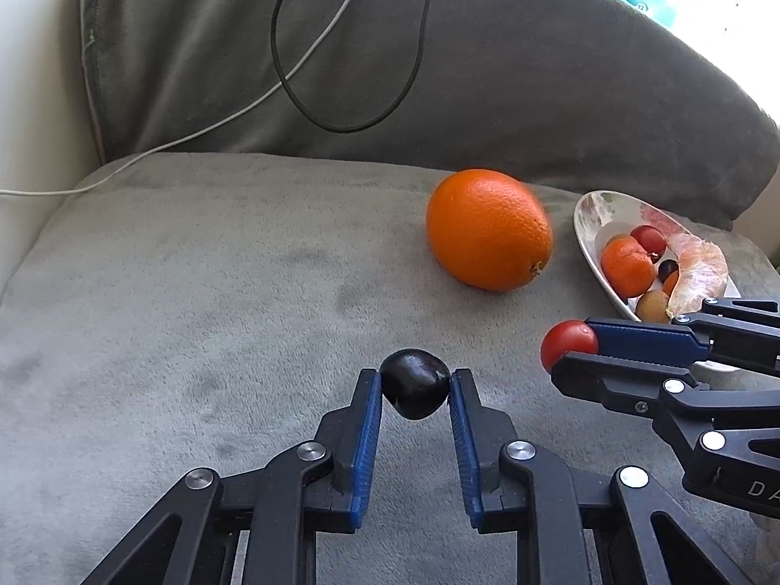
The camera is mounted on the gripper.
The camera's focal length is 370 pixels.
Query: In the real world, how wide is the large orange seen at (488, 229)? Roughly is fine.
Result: 3 inches
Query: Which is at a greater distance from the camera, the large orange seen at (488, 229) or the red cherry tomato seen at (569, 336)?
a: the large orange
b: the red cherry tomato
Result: a: the large orange
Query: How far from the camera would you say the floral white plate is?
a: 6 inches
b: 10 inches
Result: b: 10 inches
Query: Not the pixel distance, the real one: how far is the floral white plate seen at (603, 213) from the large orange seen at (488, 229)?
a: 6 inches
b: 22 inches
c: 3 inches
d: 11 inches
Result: a: 6 inches
